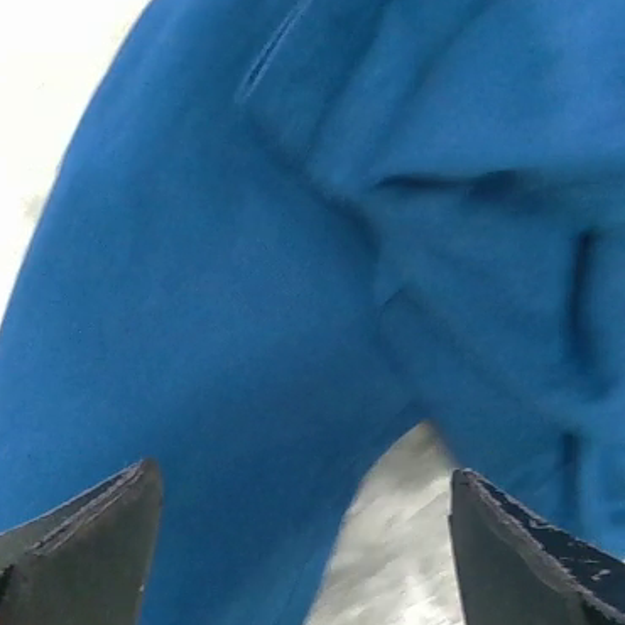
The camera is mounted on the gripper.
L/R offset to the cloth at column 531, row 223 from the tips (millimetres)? Around 66 millimetres to the right.
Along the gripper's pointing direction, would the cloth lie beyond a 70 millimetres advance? Yes.
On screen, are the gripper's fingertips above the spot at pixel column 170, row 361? No.
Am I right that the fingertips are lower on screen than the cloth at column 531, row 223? Yes.
